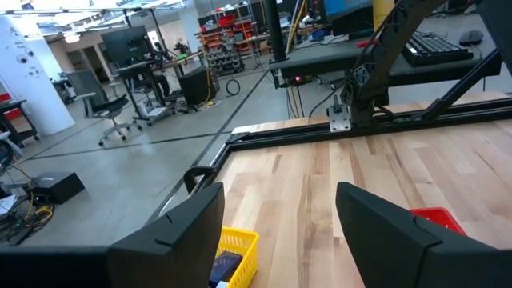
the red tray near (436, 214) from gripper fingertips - 30.1 cm
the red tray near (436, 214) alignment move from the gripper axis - right by 20.8 cm, then down by 13.1 cm
